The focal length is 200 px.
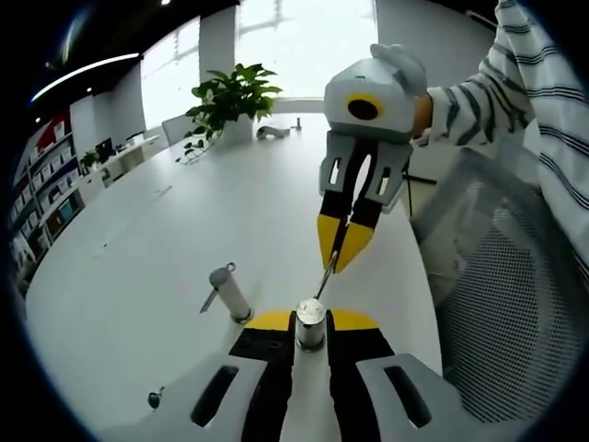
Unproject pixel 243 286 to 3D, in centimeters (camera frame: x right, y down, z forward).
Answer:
(-7.3, 7.1, 20.7)

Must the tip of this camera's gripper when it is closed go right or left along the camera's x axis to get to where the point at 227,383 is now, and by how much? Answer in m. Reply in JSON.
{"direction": "left", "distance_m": 0.030}

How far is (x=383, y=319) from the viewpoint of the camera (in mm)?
171

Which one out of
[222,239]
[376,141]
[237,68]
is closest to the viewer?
[376,141]

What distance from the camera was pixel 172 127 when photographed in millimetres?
1135

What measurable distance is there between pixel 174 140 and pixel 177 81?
220.6 cm

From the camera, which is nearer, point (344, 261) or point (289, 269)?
point (344, 261)

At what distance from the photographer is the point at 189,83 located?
2.042 metres

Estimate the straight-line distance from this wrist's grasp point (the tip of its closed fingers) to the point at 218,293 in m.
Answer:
0.078

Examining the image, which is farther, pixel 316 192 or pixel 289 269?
pixel 316 192

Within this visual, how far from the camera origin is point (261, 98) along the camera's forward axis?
705 mm

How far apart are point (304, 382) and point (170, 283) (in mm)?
201

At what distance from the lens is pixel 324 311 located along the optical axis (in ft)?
0.389

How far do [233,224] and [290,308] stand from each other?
174 millimetres

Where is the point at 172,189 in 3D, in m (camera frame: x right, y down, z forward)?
(-0.359, -0.095, 0.423)

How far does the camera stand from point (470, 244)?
19.9 centimetres

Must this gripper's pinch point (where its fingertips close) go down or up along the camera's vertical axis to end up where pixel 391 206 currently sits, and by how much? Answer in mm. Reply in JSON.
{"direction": "up", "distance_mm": 74}

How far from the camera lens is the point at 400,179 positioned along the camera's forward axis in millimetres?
149

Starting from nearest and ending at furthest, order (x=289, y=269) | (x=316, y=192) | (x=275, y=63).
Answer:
(x=289, y=269) → (x=316, y=192) → (x=275, y=63)

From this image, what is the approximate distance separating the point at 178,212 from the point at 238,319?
0.284 metres

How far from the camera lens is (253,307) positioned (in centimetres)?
18.7

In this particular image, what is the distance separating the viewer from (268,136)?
0.806 metres

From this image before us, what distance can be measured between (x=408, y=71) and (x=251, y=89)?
0.754 m

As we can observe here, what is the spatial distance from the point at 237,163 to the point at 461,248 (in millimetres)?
573

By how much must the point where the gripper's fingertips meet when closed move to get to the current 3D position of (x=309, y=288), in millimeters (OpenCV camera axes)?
(-1, 11, 91)

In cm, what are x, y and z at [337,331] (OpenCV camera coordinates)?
(1.5, 5.2, 8.5)

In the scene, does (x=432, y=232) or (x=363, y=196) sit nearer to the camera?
(x=363, y=196)
